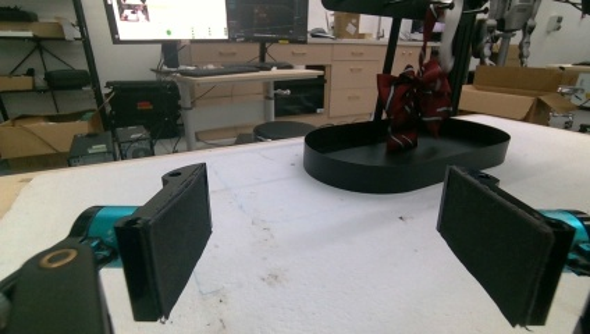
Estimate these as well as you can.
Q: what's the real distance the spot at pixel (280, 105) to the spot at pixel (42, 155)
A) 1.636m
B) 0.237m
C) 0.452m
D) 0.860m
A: A
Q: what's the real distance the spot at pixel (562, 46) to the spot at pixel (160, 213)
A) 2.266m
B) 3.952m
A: B
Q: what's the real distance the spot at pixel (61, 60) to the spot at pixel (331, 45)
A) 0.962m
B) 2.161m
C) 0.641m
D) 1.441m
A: B
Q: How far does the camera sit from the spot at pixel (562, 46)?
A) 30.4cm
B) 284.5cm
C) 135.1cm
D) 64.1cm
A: B
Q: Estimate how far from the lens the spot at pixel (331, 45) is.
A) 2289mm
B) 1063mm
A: A
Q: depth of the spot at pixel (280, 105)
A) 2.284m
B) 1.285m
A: A
